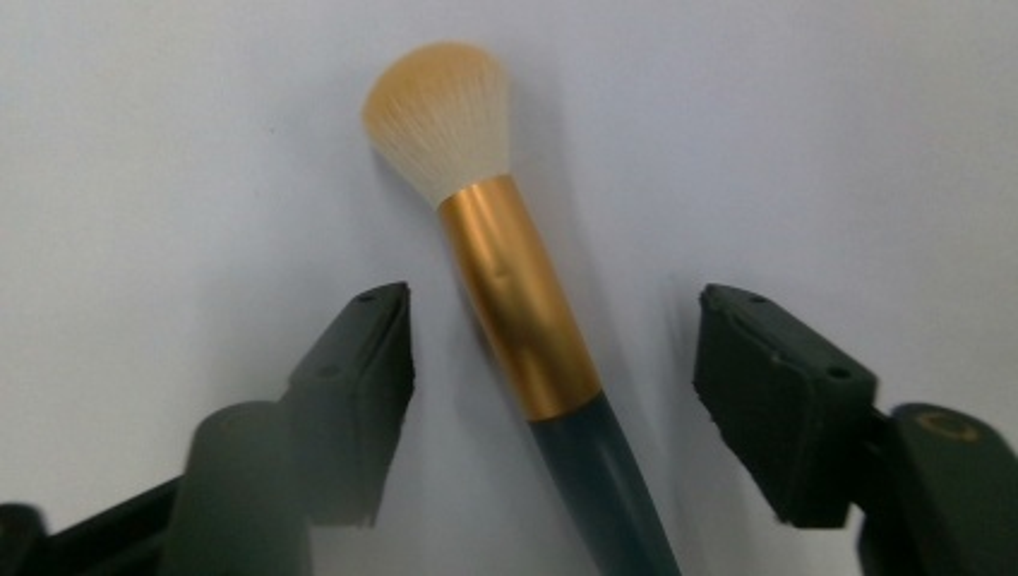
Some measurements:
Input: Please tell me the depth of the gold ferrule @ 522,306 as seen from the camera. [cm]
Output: It's roughly 10 centimetres from the lens.
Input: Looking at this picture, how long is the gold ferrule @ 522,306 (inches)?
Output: 2 inches, roughly.
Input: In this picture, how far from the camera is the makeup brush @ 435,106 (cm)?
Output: It's roughly 9 centimetres from the lens.
